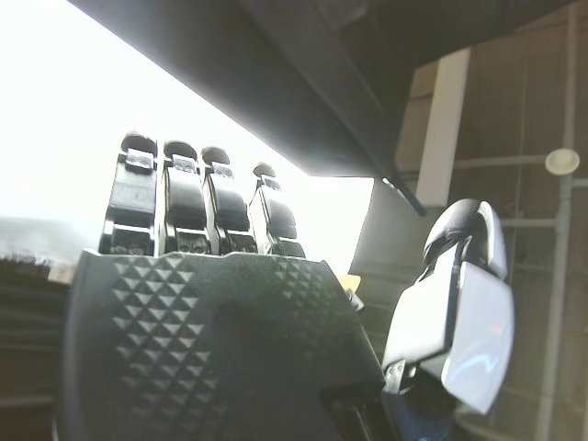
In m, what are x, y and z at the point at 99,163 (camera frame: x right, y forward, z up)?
(-0.221, 0.323, 0.083)

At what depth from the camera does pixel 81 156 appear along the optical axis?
31.0 centimetres

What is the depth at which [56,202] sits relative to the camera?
0.303m

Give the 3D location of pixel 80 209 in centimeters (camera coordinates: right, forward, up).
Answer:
(-24.1, 31.9, 3.2)

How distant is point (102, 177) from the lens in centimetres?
32.8

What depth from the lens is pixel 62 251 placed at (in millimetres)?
315

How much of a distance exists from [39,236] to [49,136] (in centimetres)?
10.5

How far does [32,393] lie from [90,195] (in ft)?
1.005

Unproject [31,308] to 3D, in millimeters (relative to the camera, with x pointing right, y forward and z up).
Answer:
(-297, 314, -80)

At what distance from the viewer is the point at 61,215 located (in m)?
0.308

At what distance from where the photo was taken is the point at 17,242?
285 mm

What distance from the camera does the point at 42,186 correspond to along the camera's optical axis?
29.1 centimetres

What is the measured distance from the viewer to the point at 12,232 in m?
0.280

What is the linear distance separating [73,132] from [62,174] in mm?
46

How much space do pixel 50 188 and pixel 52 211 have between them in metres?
0.024

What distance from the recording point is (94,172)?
12.65 inches
